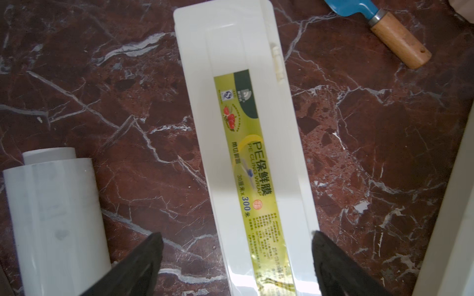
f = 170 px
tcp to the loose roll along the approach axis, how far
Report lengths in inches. 2 in
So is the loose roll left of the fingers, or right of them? left
